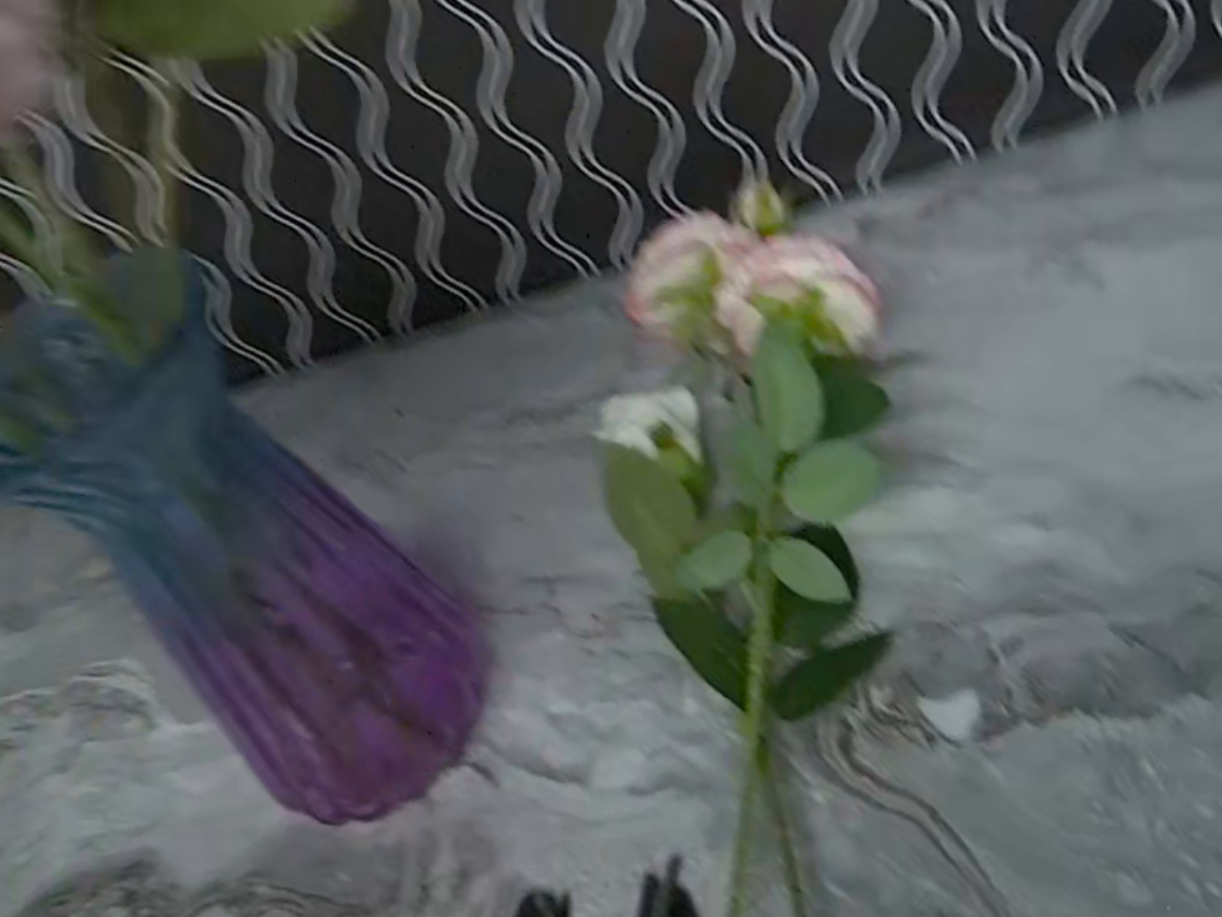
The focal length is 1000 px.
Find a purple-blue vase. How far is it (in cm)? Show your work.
Pixel: (322, 645)
Edges: (10, 323), (465, 743)
Span in the image = √((465 - 10)² + (743 - 323)²) = 619 px
True span ≈ 23.4 cm
Distance = focal length · true span / span in the image = 1000 · 23.4 / 619 = 37.8 cm
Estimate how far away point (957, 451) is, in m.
0.462
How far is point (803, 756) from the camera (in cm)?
38.6
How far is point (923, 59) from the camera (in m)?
0.577
